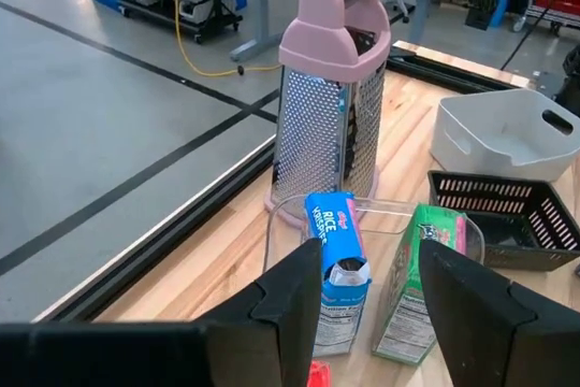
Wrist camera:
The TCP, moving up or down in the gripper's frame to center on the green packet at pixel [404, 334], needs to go 13.2 cm down.
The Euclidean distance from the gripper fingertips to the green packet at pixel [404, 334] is 17.8 cm.
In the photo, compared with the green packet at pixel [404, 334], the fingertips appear higher.
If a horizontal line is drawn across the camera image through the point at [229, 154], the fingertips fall below it.
